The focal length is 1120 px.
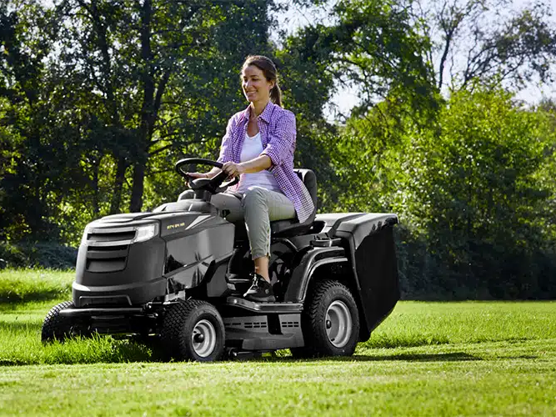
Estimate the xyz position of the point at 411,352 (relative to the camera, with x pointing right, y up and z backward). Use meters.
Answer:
(1.21, -1.31, -10.19)

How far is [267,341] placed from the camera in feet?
29.0

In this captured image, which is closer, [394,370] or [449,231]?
[394,370]

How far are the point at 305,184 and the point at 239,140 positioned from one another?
0.71 metres

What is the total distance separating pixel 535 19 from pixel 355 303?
137 ft

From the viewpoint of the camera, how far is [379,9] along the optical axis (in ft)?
113

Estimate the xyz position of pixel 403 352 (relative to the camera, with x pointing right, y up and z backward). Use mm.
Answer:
(1150, -1313, -10221)

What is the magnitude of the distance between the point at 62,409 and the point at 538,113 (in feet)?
146

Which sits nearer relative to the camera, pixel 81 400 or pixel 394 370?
pixel 81 400

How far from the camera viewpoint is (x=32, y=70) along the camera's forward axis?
3188cm

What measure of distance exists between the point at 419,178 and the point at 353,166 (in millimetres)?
2527

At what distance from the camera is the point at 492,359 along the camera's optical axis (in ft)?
28.6

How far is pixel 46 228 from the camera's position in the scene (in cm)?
3268

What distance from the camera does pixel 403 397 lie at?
5.13m

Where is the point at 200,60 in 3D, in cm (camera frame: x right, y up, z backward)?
(-206, 394, -2984)

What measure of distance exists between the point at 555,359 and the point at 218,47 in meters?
22.7

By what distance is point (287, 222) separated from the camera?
902 centimetres

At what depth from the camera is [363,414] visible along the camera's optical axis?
182 inches

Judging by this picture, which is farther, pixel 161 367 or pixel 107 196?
pixel 107 196

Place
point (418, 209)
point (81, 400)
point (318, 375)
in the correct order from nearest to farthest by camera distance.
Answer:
point (81, 400), point (318, 375), point (418, 209)

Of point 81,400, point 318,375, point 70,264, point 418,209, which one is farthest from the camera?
point 418,209

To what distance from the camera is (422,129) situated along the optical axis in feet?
118

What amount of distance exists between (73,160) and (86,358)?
908 inches
